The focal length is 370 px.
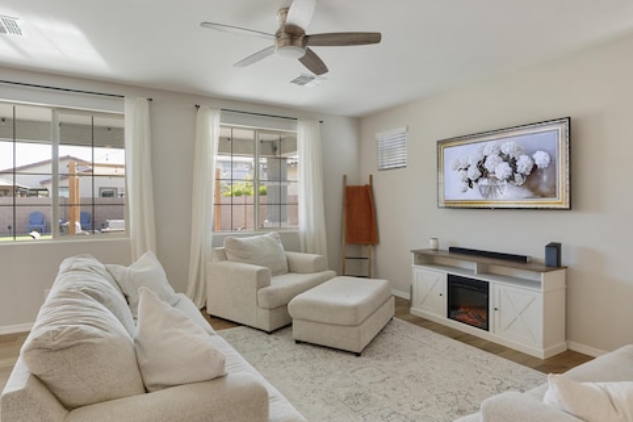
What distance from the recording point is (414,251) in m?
4.38

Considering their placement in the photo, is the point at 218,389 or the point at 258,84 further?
the point at 258,84

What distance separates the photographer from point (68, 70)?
3.50 meters

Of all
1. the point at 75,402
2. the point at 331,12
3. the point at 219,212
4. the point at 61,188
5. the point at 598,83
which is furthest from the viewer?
the point at 219,212

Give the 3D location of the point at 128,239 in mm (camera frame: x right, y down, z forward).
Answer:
(-2105, 321, 4018)

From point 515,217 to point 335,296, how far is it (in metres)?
1.97

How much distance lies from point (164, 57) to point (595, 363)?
12.2 feet

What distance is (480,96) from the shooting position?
4077mm

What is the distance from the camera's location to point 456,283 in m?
3.89

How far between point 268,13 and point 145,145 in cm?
223

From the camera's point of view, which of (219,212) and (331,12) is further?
(219,212)

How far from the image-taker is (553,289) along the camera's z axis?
3.26 metres

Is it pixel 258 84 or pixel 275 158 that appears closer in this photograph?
pixel 258 84

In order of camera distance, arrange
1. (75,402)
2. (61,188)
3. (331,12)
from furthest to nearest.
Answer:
(61,188) > (331,12) > (75,402)

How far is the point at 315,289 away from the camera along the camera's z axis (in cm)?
352

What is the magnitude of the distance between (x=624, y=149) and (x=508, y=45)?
3.97 feet

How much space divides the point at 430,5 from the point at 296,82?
69.3 inches

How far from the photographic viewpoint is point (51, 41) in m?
2.86

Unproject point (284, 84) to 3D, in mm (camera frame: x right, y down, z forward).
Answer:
(-363, -1388, 4058)

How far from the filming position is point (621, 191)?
3.06 meters

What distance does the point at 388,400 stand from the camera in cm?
240

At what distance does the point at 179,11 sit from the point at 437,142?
313 centimetres

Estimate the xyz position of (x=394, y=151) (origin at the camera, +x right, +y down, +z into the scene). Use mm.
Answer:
(1060, -815, 5171)
